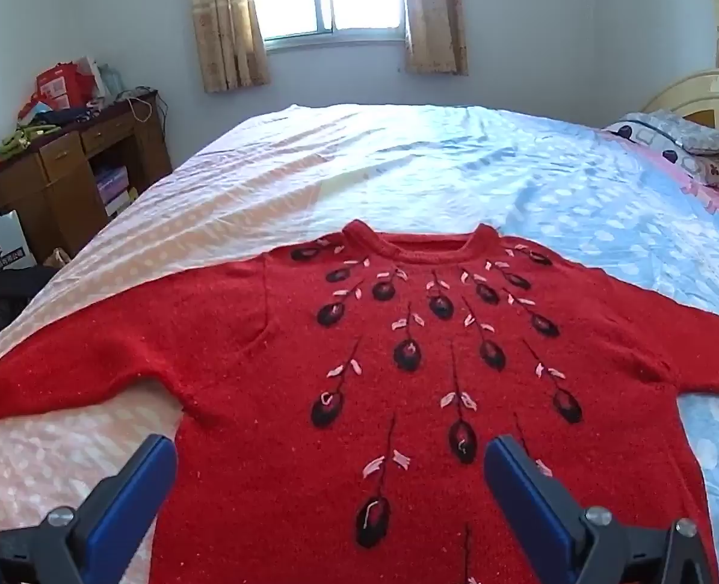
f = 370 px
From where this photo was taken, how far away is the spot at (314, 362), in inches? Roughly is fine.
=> Roughly 10 inches
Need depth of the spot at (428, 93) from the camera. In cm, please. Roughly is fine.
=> Roughly 190 centimeters
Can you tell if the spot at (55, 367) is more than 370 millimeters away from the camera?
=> No
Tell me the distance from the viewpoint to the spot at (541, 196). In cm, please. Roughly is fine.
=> Roughly 51 centimeters
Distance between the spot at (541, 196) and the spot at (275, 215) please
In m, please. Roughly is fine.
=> Roughly 0.40 meters
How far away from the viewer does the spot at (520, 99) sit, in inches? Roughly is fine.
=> Roughly 72 inches
